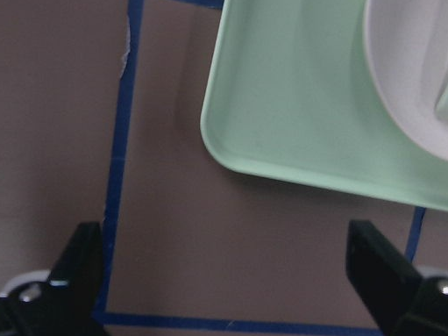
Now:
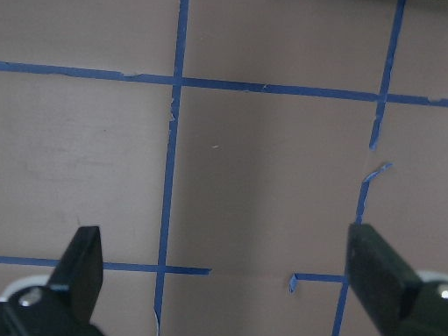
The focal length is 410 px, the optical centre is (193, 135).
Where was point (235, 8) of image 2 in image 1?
[188, 218]
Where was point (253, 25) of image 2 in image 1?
[214, 244]
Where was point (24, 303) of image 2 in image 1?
on the gripper
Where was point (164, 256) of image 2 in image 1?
out of view
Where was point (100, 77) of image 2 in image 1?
out of view
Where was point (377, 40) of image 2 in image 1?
hidden
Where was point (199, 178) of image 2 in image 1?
out of view
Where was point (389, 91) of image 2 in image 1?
hidden
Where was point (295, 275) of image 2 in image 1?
out of view
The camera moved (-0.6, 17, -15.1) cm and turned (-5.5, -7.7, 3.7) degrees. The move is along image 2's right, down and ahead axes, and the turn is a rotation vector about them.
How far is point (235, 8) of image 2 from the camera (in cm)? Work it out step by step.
Same point in image 1: (188, 218)
Lens distortion: small
With the camera's turn undone = (188, 218) rotated by (5.5, 7.7, -3.7) degrees = (247, 177)
Disparity in y = 177 - 8 = 169 px
Pixels from centre = 177 - 135 = 42 px
Depth = (focal length × move down - pixels from centre × move ahead) / disparity = (410 × 17 - 42 × (-15.1)) / 169 = (6970 - (-634.2)) / 169 = 7604.2 / 169 = 45.0 cm
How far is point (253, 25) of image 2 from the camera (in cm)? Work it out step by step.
Same point in image 1: (214, 244)
Lens distortion: small
With the camera's turn undone = (214, 244) rotated by (5.5, 7.7, -3.7) degrees = (275, 201)
Disparity in y = 201 - 25 = 176 px
Pixels from centre = 201 - 135 = 66 px
Depth = (focal length × move down - pixels from centre × move ahead) / disparity = (410 × 17 - 66 × (-15.1)) / 176 = (6970 - (-996.6)) / 176 = 7966.6 / 176 = 45.3 cm
